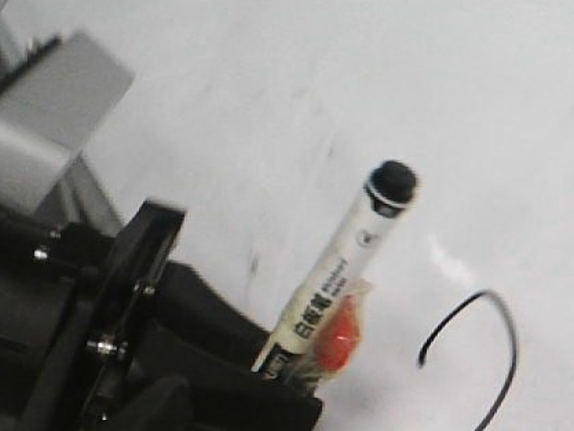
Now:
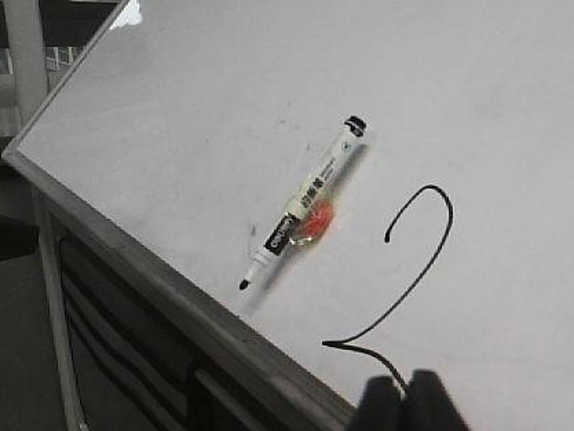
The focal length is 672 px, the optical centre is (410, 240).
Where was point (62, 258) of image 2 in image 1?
hidden
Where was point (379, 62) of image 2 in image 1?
[439, 39]
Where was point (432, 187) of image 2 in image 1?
[492, 298]
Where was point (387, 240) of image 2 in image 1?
[421, 362]
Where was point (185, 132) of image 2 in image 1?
[181, 67]
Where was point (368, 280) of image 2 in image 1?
[391, 418]
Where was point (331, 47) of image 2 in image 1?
out of view
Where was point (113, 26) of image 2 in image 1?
out of view
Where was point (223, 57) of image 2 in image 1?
out of view
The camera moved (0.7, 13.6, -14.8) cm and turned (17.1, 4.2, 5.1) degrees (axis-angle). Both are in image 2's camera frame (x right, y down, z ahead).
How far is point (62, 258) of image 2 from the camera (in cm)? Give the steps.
Same point in image 1: hidden, so can't triangulate
Depth by eye ≈ 88.3 cm
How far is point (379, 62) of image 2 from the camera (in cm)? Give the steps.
Same point in image 1: (439, 39)
Lens distortion: small
Corrected for the turn = (439, 39) rotated by (-17.1, -4.2, -5.1) degrees = (381, 246)
Parallax in y = 246 − 62 = 184 px
Pixels from centre = 246 − 240 = 6 px
Depth = (focal length × move down − pixels from centre × move ahead) ÷ parallax = (672 × 13.6 − 6 × (-14.8)) ÷ 184 = (9139.2 − (-88.8)) ÷ 184 = 9228 ÷ 184 = 50.2 cm
